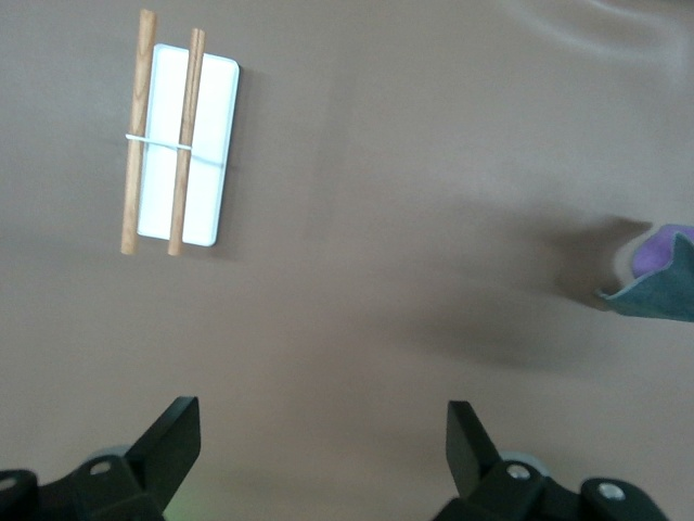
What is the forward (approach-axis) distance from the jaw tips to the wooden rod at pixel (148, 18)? ~0.263 m.
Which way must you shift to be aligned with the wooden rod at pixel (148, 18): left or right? Left.
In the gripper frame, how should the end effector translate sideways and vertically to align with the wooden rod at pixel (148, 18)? Left: 0.186 m and up: 0.278 m.
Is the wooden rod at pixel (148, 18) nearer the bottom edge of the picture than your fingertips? No.
